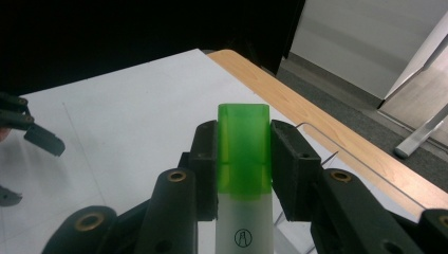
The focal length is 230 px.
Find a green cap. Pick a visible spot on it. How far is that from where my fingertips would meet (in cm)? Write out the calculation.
Where the fingertips would meet: at (241, 140), depth ~ 11.2 cm
Green cap: at (243, 119), depth ~ 8.8 cm
Ahead = object depth - fingertip depth = 8.8 - 11.2 = -2.4 cm
Right of the fingertips ~ -0.1 cm
Down from the fingertips ~ -0.9 cm
Distance = sqrt(ahead**2 + right**2 + down**2) = sqrt((-2.4)**2 + (-0.1)**2 + (-0.9)**2) = 2.6 cm
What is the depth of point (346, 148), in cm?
38.1
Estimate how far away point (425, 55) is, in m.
1.533
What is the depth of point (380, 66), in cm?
139.5
